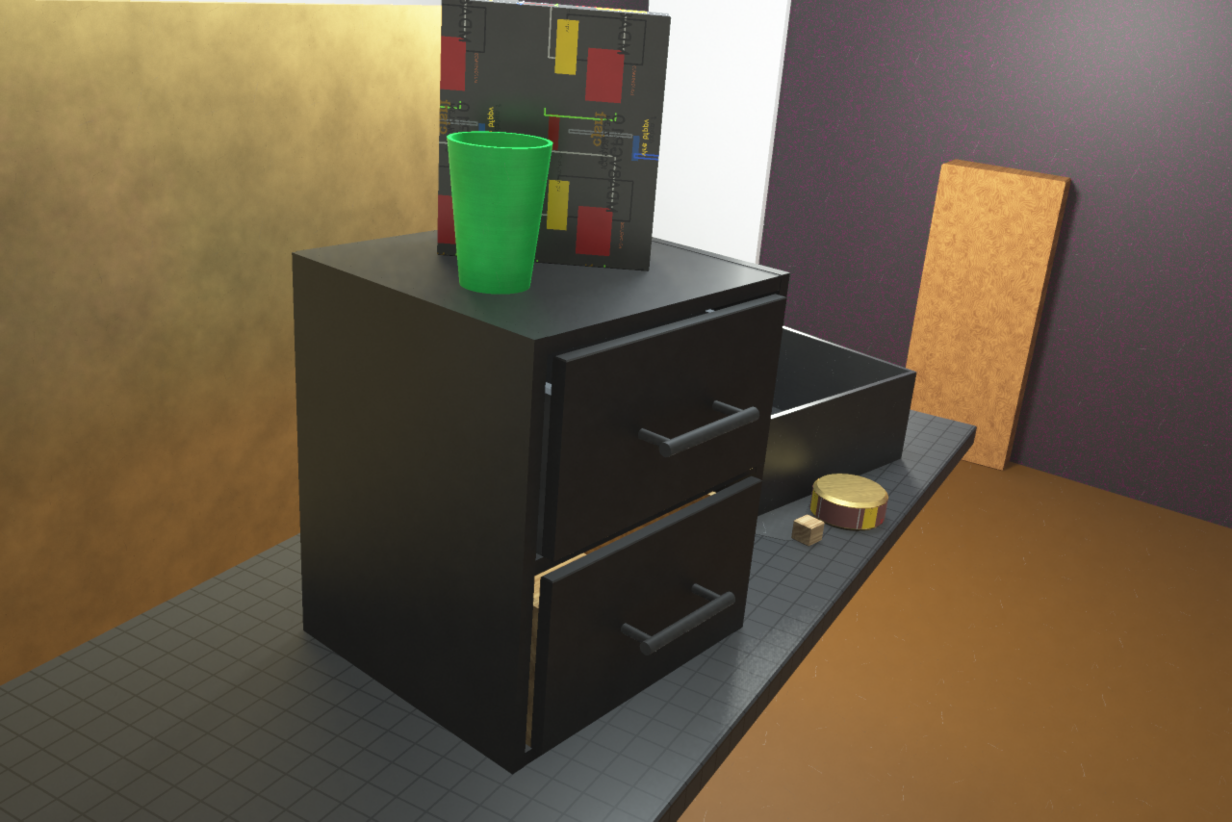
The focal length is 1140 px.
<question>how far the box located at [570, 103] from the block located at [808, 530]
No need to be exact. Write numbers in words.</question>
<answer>fifty-six centimetres</answer>
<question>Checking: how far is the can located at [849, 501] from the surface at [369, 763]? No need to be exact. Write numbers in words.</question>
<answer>sixty-three centimetres</answer>
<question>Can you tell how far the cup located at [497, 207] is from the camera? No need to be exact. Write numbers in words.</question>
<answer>seventy-nine centimetres</answer>
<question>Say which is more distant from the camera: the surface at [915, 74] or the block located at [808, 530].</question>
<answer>the surface at [915, 74]</answer>
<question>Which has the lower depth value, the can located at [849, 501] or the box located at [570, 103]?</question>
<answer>the box</answer>
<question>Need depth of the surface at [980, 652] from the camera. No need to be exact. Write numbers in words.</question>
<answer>two hundred fifty-three centimetres</answer>
